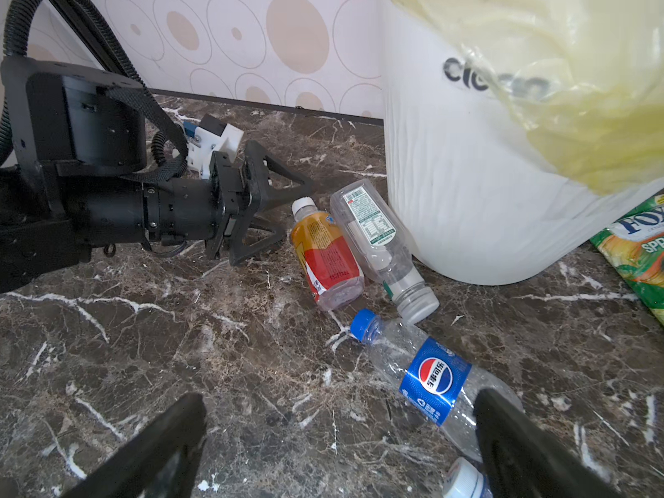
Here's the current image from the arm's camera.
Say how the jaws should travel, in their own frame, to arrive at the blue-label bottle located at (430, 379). 3.0 inches right; 4.3 inches down; 3.8 inches forward.
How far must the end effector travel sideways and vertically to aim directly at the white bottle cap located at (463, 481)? 3.8 inches right; 6.2 inches down.
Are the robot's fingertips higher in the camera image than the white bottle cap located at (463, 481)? Yes.
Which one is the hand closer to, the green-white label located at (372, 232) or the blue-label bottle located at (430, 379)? The blue-label bottle.
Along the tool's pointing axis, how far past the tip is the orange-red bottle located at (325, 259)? 7.6 inches.
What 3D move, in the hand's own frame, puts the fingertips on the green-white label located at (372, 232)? 1.5 inches right; 1.4 inches down; 8.4 inches forward.
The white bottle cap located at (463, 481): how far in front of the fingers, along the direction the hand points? 2.0 inches.
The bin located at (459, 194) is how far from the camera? 8.0 inches.
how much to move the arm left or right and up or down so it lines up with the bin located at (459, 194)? 3.5 inches right; 1.1 inches up.
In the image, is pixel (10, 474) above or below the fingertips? Below.
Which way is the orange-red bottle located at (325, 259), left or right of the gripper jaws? Left.
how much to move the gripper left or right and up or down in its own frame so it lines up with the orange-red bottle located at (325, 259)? 0.4 inches left; 2.2 inches down.
